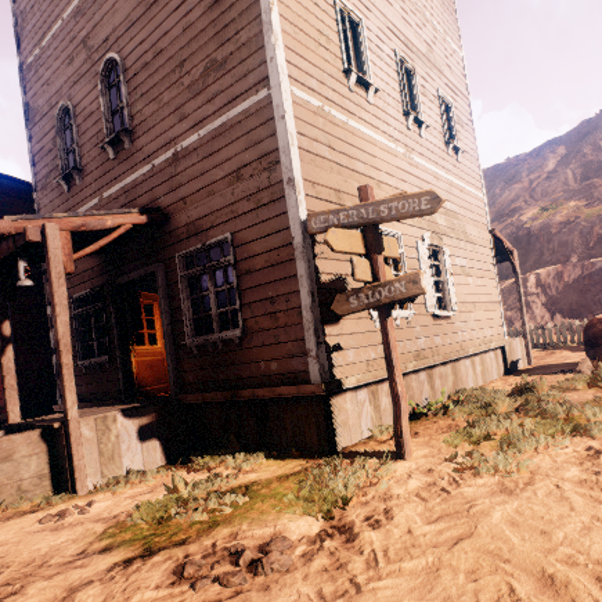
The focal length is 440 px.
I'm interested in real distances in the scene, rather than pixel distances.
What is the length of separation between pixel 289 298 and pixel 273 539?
3.29 metres

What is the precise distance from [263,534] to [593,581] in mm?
2398

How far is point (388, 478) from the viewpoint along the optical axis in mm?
4315

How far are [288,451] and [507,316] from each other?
1786 cm

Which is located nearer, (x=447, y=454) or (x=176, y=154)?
(x=447, y=454)

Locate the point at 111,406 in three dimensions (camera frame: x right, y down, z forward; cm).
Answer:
(-320, 184, 793)

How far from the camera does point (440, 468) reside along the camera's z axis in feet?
13.9

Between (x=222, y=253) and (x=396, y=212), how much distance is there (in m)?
3.08

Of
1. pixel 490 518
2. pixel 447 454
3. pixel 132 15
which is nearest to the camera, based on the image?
pixel 490 518

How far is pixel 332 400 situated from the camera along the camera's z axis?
595cm

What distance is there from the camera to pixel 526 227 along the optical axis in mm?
29171

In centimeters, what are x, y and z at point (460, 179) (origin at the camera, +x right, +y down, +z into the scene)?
(399, -299, 1081)

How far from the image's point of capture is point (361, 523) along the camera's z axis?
3380mm

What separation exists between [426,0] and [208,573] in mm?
12596

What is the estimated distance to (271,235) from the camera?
628 centimetres

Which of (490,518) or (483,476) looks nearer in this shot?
(490,518)

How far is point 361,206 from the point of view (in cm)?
524

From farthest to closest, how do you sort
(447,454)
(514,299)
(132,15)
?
(514,299) > (132,15) > (447,454)

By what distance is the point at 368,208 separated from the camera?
17.0 ft

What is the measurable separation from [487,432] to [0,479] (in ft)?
20.4

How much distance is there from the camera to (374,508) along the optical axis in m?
3.62

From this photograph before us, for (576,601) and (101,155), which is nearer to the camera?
(576,601)

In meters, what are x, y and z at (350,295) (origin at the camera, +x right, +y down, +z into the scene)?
(0.62, -0.05, 5.26)
